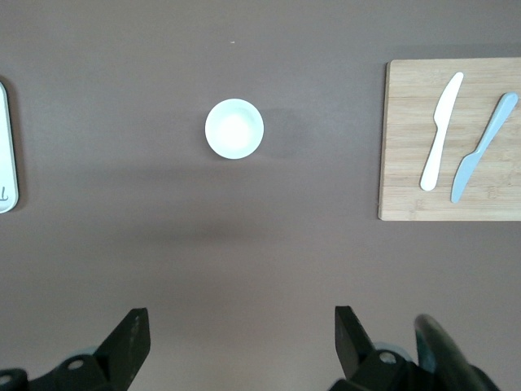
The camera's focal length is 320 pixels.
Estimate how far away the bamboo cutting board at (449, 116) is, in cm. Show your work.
Physical size ~ 23.9 cm
Edges: (449, 59), (449, 220)
Apparent size = 220 - 59 = 161 px
Distance = focal length * physical size / apparent size = 320 * 23.9 / 161 = 47.5 cm
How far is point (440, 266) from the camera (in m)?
0.516
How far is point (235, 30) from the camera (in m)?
0.460
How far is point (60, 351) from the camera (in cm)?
57.0
